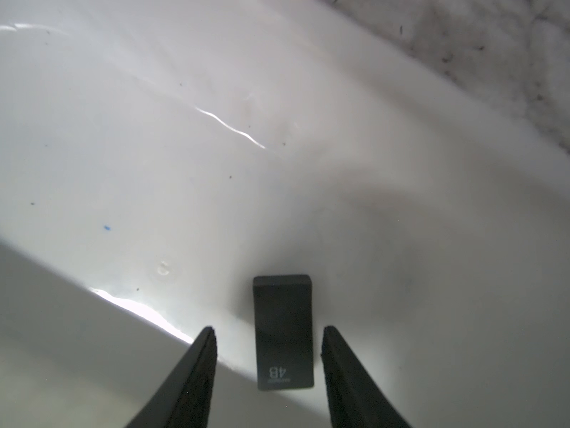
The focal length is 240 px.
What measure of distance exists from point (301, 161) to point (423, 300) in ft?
0.27

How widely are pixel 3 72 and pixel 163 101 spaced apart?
71 mm

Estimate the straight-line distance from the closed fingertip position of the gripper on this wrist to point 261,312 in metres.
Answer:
0.01

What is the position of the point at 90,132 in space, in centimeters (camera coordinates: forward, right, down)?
(9.4, -8.1, -3.2)

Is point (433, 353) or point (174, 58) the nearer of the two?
point (174, 58)

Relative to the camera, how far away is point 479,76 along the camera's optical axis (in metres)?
0.11

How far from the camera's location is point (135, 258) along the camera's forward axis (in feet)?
0.34

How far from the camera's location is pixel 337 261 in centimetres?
10.7

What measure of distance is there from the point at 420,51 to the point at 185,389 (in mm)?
145

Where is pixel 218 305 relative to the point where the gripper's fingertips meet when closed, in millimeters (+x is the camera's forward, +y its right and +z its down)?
(11, -25, -10)

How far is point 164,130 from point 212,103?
22 mm

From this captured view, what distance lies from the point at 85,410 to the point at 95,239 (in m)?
0.08

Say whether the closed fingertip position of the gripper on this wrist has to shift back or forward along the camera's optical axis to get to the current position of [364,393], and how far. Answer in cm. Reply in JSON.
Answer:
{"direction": "back", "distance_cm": 3.1}

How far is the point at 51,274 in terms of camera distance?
0.10 meters

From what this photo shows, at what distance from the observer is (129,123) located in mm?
94

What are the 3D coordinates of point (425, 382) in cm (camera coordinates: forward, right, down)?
(11.9, 6.6, 7.4)

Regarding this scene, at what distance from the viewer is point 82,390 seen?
110mm

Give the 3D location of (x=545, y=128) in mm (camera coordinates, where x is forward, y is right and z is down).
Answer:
(110, 113, -35)

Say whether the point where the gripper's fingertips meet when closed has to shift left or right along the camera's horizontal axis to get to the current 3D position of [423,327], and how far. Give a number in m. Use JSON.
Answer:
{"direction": "right", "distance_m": 0.068}

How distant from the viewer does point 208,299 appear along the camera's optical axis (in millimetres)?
107

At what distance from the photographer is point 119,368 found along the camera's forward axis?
11.0 centimetres

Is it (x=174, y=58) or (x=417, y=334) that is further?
(x=417, y=334)

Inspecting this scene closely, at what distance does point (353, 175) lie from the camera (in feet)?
0.34

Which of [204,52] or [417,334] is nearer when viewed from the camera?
[204,52]

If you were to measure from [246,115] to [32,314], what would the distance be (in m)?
0.13
